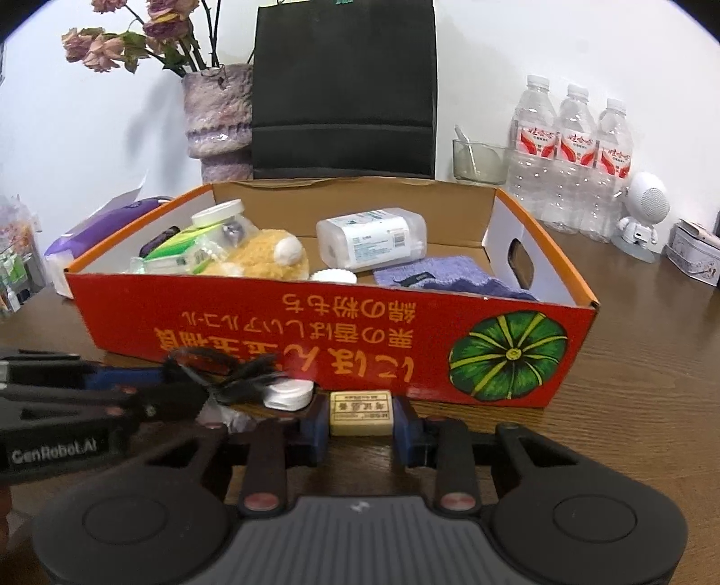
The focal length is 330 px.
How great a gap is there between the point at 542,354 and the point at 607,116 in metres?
0.446

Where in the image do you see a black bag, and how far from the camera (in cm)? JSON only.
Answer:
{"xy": [344, 90], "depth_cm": 34.6}

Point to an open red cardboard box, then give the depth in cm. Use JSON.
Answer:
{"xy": [252, 324], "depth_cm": 15.5}

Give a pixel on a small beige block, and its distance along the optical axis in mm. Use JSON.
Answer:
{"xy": [360, 407], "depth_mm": 148}

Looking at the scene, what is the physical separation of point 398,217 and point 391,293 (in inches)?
6.29

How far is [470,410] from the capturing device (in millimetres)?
170

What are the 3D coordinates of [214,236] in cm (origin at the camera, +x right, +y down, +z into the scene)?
(-9.5, -5.7, 19.7)

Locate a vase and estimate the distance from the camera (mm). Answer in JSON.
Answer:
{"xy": [221, 117], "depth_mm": 396}

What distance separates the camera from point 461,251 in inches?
13.13

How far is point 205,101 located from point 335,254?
36.0cm

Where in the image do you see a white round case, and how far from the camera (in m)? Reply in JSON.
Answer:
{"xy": [288, 392], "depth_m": 0.167}

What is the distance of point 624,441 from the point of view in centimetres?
14.2

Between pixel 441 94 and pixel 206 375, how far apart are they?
1.584ft

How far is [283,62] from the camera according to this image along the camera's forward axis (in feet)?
1.105

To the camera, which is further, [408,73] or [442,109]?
[442,109]

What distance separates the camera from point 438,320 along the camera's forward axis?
14.0 centimetres

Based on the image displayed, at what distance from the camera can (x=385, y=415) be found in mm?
143

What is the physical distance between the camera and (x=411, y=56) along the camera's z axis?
0.971ft

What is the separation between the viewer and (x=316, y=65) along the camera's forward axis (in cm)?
33.4

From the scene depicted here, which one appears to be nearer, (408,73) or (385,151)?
(408,73)

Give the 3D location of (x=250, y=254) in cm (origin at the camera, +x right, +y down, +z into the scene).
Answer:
(-7.1, -4.4, 20.2)
